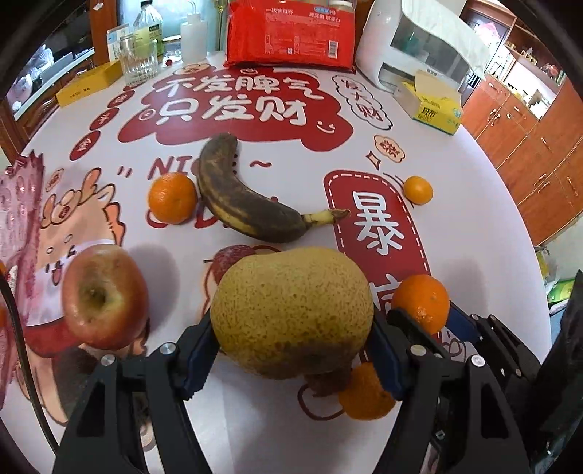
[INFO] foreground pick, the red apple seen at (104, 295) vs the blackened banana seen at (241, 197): the red apple
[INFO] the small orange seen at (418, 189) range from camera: 20.7 cm
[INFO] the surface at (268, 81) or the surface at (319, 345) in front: the surface at (319, 345)
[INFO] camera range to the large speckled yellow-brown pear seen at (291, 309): 7.1 cm
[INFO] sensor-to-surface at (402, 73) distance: 32.6 cm
